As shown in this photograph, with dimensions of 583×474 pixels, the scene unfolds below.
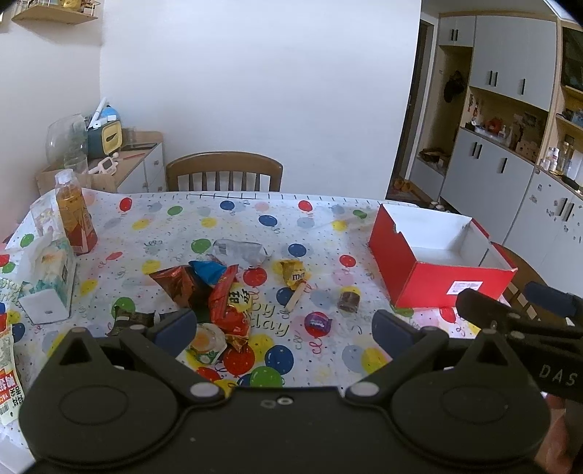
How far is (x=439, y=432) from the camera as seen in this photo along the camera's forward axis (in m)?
0.04

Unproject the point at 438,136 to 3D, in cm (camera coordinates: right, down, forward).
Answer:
(182.5, -136.0, 270.9)

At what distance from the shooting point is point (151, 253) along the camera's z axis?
19.94 inches

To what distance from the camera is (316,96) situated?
117.7 centimetres

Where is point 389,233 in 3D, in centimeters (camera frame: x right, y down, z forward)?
(20.0, -3.1, 50.6)

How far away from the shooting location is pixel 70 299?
0.36 metres

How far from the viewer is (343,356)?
14.50 inches

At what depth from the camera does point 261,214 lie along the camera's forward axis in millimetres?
672

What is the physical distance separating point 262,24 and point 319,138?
66.2cm

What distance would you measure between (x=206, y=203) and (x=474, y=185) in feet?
7.79

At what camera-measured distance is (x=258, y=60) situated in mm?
1033

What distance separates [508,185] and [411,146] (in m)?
1.44

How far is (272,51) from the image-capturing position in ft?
3.32

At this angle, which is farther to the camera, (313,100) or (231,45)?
(313,100)

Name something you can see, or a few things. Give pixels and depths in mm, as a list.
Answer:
- orange drink bottle (75,214): 429 mm
- blue pack (210,269): 420 mm
- round egg-print packet (207,341): 336 mm
- balloon tablecloth (233,218): 646 mm
- wooden stick (295,296): 452 mm
- red crinkly pack (229,306): 352 mm

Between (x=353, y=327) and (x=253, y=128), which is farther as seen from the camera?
(x=253, y=128)

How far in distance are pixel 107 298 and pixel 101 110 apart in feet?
3.38

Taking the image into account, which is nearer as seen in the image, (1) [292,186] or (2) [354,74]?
(2) [354,74]
